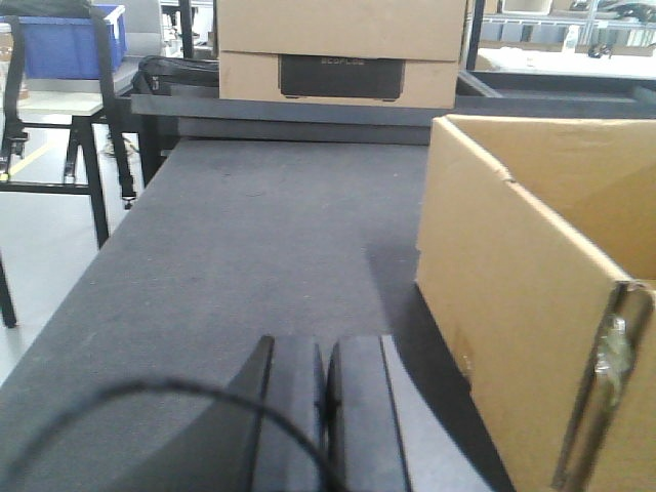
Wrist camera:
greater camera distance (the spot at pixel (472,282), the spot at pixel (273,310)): The spot at pixel (273,310).
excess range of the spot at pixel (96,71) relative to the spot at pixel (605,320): 116.6 cm.
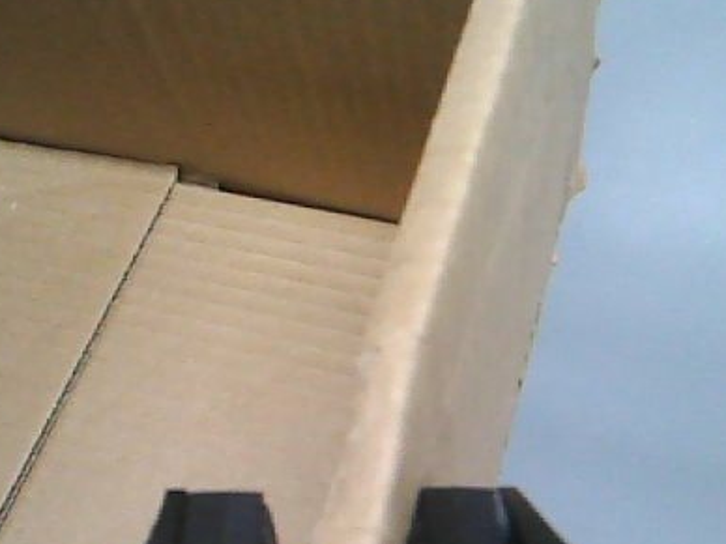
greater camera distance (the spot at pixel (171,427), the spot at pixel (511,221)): The spot at pixel (171,427).
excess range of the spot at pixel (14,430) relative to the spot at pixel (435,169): 19.9 cm.
